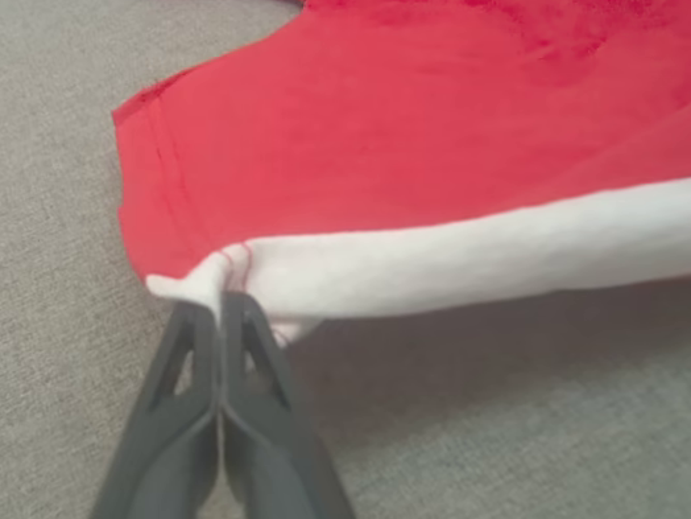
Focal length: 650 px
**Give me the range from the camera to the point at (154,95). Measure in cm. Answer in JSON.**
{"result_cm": 22.8}

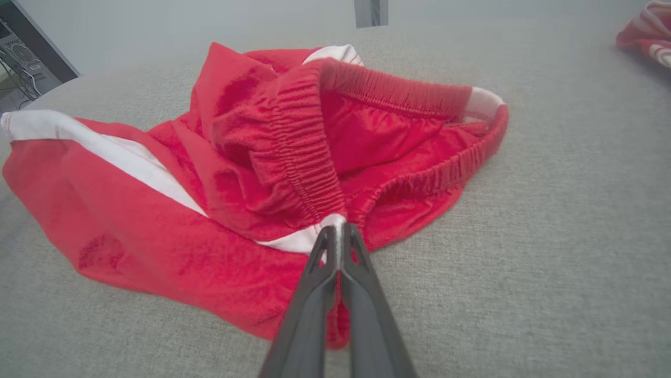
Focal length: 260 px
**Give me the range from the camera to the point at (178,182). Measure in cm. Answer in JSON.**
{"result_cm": 12.1}

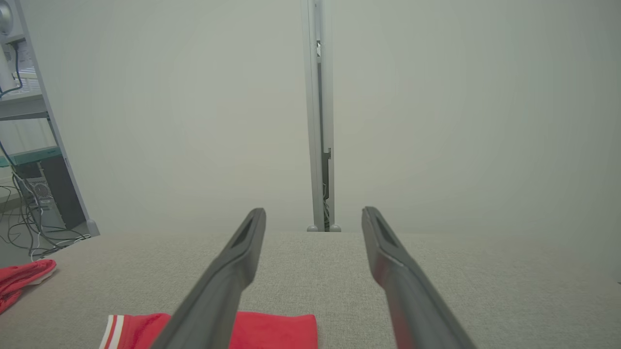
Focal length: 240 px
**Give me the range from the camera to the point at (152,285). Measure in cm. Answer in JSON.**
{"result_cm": 34.4}

